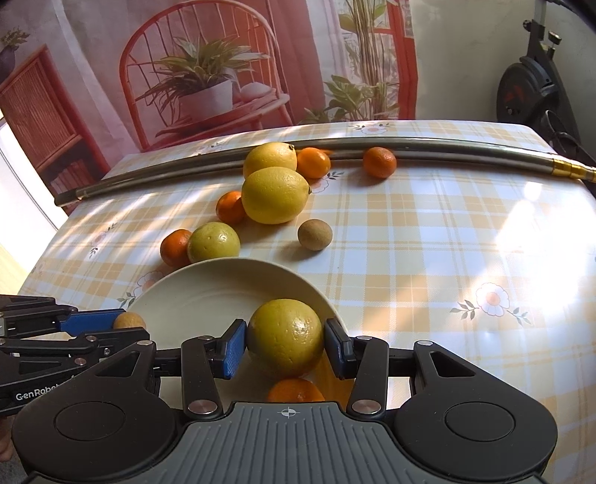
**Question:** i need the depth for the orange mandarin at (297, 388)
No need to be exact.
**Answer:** Roughly 12 cm from the viewpoint.

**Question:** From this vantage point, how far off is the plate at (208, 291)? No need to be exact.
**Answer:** I'd estimate 22 cm.

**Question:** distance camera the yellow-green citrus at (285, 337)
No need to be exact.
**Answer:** Looks like 12 cm.

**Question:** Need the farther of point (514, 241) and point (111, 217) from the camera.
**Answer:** Point (111, 217) lies farther out.

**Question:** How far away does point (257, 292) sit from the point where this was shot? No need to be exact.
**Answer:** That's 21 cm.

